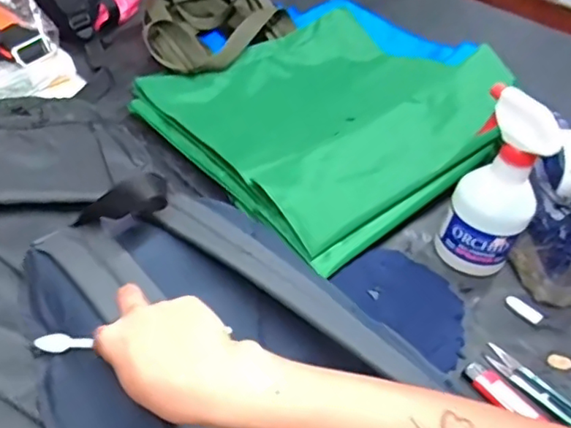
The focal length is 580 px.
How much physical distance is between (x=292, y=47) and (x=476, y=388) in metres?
0.563

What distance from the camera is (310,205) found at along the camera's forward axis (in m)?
0.613

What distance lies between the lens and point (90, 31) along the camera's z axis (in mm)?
849

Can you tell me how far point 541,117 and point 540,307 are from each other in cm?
20.1

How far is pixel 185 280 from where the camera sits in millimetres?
528

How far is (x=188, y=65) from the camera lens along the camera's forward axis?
2.715ft

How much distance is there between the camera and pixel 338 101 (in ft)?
2.588

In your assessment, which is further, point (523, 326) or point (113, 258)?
point (523, 326)

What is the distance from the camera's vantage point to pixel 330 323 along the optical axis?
486mm

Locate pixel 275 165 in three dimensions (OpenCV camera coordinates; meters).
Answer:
(-0.012, -0.054, 0.650)

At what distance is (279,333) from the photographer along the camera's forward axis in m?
0.504

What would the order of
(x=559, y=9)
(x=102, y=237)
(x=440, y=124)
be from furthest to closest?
1. (x=559, y=9)
2. (x=440, y=124)
3. (x=102, y=237)

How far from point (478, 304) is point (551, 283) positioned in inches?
2.96

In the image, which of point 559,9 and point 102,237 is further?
point 559,9

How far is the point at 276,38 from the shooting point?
902 mm

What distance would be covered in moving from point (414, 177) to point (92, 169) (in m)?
0.357

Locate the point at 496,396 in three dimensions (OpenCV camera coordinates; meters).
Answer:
(0.188, 0.164, 0.528)

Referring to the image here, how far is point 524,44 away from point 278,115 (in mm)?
606

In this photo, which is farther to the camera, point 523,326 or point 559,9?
point 559,9

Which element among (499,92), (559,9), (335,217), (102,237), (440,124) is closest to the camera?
(102,237)

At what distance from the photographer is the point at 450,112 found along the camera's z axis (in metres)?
0.732

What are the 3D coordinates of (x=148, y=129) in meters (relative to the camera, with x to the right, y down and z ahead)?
(-0.178, -0.109, 0.745)

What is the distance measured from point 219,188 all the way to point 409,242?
22.6 cm
